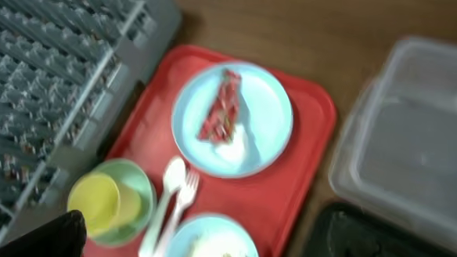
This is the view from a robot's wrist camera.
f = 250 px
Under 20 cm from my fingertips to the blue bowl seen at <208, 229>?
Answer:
nope
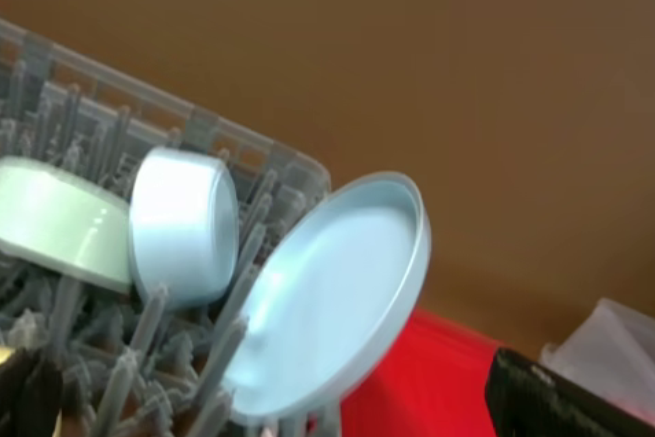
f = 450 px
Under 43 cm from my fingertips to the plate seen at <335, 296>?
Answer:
yep
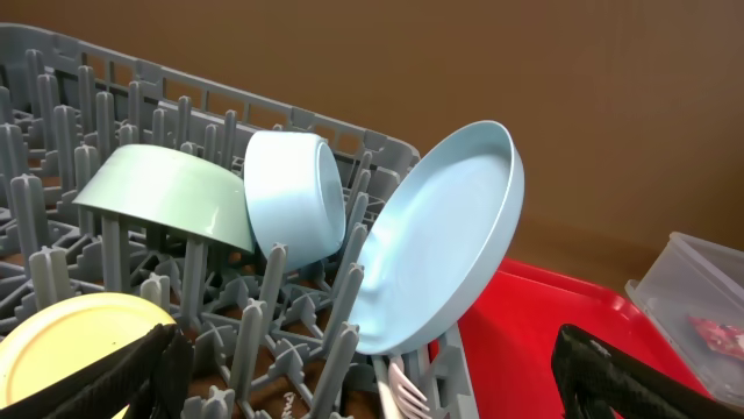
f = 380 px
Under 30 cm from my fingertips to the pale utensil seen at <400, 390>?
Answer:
yep
